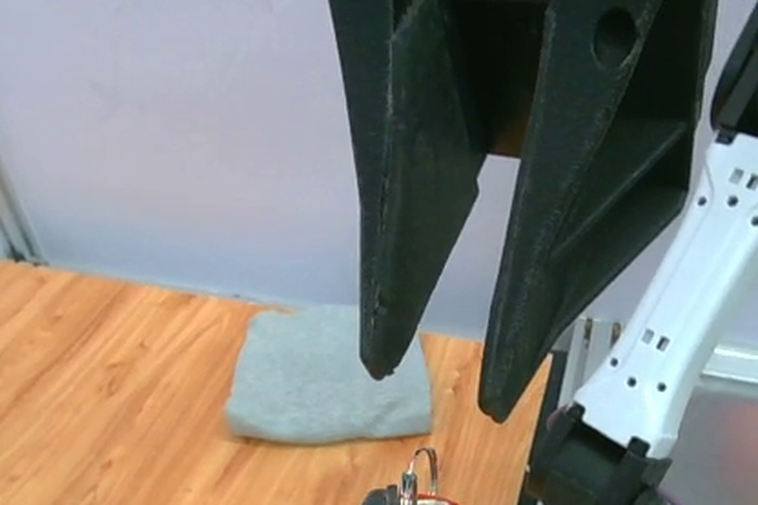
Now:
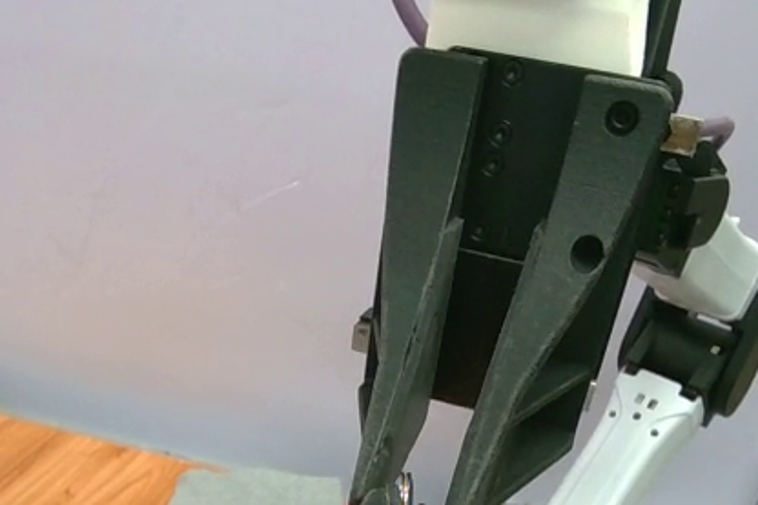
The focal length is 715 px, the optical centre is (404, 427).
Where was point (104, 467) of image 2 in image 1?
[175, 316]
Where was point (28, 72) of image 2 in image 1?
out of view
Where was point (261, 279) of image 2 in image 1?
[307, 94]
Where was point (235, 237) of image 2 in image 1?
[273, 47]
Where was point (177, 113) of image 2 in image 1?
out of view
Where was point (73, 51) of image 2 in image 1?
out of view
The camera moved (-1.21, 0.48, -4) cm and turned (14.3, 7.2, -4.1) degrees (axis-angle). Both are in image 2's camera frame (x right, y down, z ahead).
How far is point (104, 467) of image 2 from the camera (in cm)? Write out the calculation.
In image 1: (175, 316)
Lens distortion: small
Without the rotation = (175, 316) rotated by (-14.3, -7.2, 4.1) degrees = (77, 475)
Shift in x = 77 − 104 = -27 px
Pixels from centre = 77 − 404 = -327 px
Depth = (focal length × move right − pixels from centre × move ahead) / shift = (715 × (-1.21) − (-327) × (-4)) / (-27) = (-865.15 − 1308) / (-27) = -2173.15 / (-27) = 80.5 cm
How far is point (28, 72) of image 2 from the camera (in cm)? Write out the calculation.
In image 1: out of view, so can't triangulate
Depth ≈ 72.4 cm
